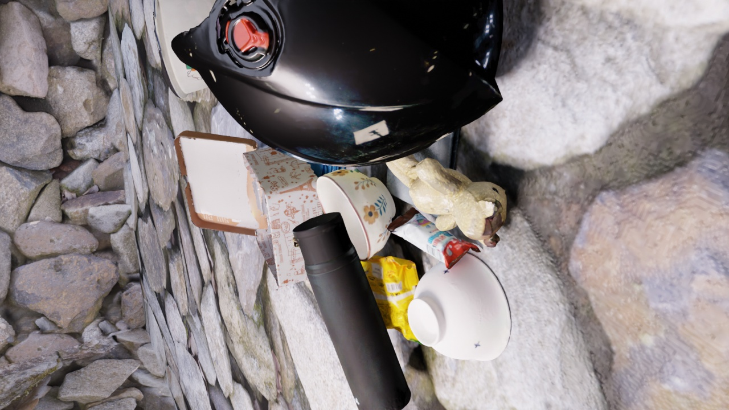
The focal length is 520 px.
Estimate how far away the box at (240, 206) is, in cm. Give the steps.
Opposite edges: (280, 152), (280, 286)
Physical size ≈ 20.3 cm
Size in pixels = 286 − 152 = 134 px
Depth = focal length × physical size / size in pixels = 520 × 20.3 / 134 = 78.8 cm
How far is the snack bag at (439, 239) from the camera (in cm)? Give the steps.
Opposite edges: (388, 226), (480, 251)
Physical size ≈ 10.0 cm
Size in pixels = √((480 − 388)² + (251 − 226)²) = 95 px
Depth = focal length × physical size / size in pixels = 520 × 10.0 / 95 = 54.7 cm
